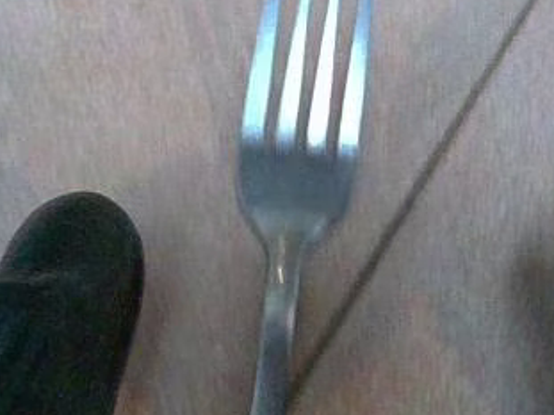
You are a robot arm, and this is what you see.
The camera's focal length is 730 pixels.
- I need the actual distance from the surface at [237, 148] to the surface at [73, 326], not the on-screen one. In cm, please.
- 7.2 centimeters
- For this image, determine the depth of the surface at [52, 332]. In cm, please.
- The depth is 7.1 centimeters.
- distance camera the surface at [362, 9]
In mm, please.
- Approximately 167 millimeters.
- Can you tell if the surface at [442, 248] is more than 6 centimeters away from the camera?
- Yes
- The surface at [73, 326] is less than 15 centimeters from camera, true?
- Yes
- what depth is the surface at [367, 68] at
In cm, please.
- That's 15.9 centimeters.
